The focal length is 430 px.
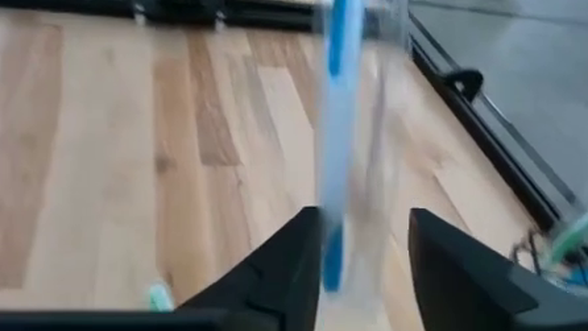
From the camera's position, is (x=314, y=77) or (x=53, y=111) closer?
(x=53, y=111)

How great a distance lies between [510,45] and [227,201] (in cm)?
333.1

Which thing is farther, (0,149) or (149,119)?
(149,119)

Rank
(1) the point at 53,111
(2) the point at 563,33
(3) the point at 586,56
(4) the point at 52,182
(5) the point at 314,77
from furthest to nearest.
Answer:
(2) the point at 563,33, (3) the point at 586,56, (5) the point at 314,77, (1) the point at 53,111, (4) the point at 52,182

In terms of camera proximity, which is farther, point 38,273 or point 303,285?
point 38,273

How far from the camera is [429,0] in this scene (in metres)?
3.411

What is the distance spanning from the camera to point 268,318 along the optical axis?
0.058m

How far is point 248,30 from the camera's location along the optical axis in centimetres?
64.7

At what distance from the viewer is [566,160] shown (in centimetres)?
216.6

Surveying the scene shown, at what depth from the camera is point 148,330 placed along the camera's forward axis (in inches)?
1.43

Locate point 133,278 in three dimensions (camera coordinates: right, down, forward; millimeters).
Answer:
(-120, 85, 334)

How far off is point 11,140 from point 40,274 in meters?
0.151

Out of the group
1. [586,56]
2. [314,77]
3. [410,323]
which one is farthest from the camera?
[586,56]

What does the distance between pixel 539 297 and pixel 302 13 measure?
692 mm

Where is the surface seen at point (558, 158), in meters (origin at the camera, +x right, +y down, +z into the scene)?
(1.400, -0.034, 2.161)

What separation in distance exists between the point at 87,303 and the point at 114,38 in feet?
1.198

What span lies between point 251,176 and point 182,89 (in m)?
0.156

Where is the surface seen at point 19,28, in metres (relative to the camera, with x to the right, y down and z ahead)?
(-0.329, -0.165, 0.530)

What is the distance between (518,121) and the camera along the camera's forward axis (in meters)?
2.336

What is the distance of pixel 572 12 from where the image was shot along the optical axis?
13.315ft

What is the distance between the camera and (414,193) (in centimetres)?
46.3

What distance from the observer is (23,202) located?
0.362 meters

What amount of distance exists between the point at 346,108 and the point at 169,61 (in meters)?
0.490
